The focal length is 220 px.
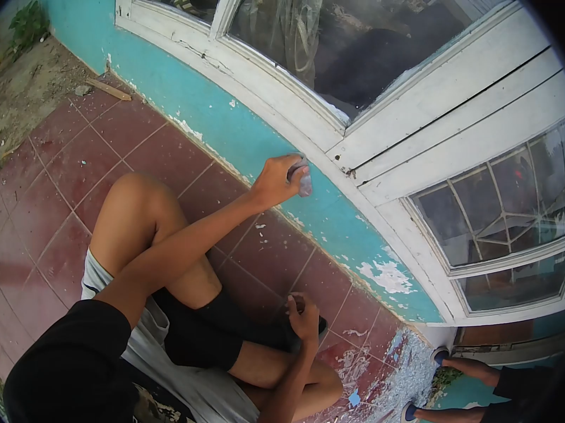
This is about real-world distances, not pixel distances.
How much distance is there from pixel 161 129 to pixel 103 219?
0.383 metres

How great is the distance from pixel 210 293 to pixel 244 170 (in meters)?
0.328

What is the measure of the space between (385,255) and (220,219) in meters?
0.416

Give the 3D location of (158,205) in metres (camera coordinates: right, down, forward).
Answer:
(-0.205, -0.010, 0.317)

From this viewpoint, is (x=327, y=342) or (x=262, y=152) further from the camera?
(x=327, y=342)

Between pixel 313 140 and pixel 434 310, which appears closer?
pixel 313 140

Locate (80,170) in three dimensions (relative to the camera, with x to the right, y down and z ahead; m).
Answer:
(-0.549, -0.118, 0.390)

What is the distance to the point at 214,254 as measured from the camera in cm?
52.2

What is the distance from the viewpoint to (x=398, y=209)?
0.380 metres

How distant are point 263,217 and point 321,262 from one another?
0.230 m

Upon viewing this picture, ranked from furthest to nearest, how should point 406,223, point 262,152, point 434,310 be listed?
point 434,310, point 262,152, point 406,223

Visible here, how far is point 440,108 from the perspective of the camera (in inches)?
8.12

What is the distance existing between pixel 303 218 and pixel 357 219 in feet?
0.548

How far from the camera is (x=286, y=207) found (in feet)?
1.961

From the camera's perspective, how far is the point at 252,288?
0.539 m

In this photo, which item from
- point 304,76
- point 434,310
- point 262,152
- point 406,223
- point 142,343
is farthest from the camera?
point 434,310

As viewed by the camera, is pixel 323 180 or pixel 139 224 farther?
pixel 323 180

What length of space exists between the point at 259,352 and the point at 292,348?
0.329 ft

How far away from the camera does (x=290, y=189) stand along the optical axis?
15.83 inches

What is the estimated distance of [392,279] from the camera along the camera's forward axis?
569mm

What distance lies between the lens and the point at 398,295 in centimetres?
62.6

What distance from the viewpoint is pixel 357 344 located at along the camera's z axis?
0.645 m

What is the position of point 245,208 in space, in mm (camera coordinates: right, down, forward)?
(-67, -5, 388)
